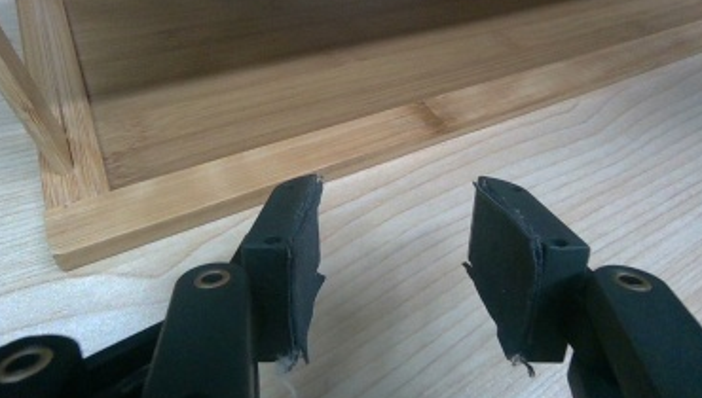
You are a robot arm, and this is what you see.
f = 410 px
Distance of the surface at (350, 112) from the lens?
7.6 inches
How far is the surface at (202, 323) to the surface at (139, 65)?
7.0 inches
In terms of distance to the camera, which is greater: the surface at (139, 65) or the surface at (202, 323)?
the surface at (139, 65)
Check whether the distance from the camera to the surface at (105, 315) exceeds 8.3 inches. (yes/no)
no
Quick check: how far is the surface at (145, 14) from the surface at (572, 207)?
9.4 inches
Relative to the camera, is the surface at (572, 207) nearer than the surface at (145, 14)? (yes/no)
yes
